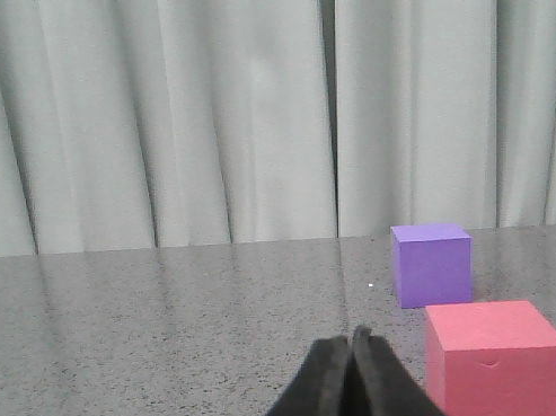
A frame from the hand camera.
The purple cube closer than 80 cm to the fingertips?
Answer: yes
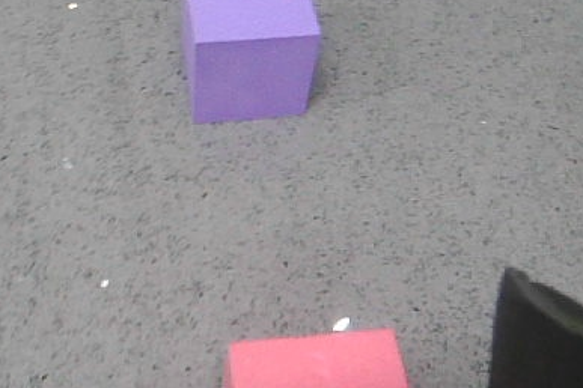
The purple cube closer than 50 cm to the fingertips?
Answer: yes
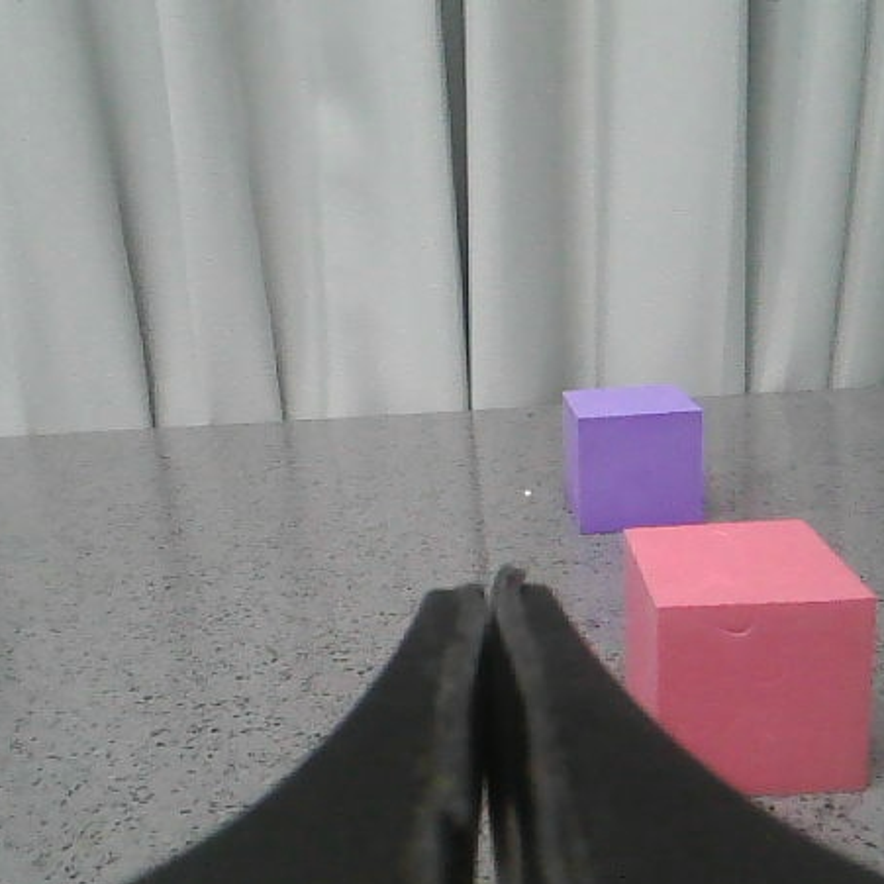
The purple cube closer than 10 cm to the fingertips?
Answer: no
